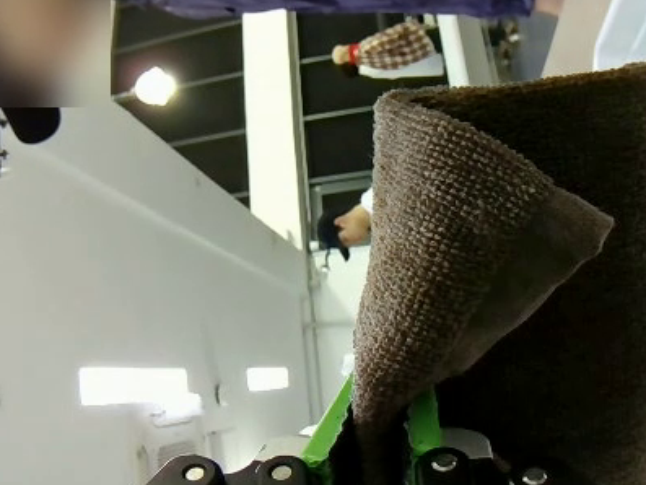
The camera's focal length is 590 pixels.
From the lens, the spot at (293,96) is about 6.07 m away.
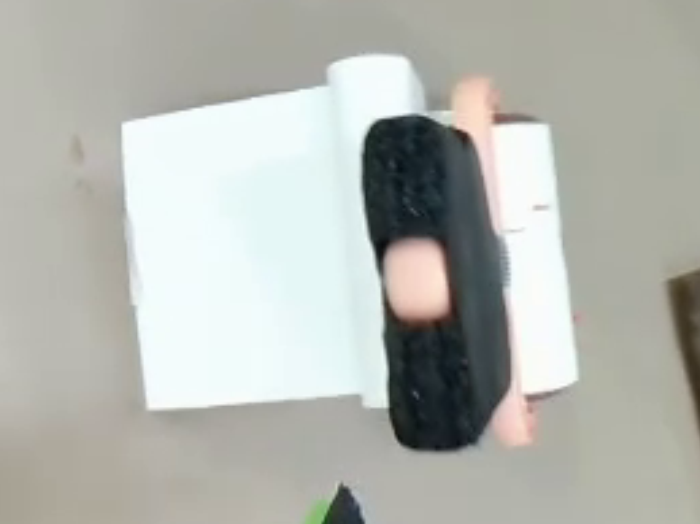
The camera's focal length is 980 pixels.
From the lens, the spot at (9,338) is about 0.33 m away.
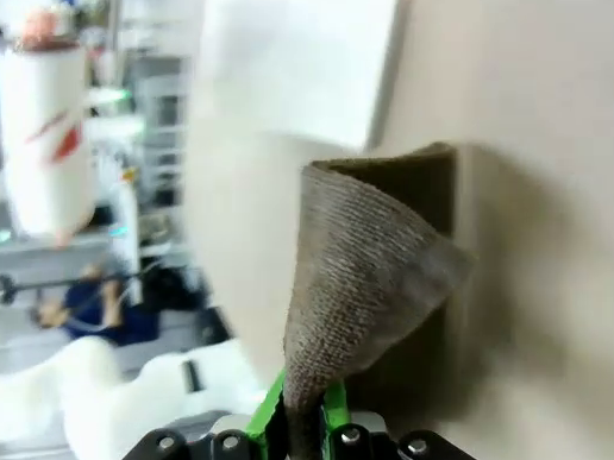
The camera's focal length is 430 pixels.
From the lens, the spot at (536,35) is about 0.16 m away.
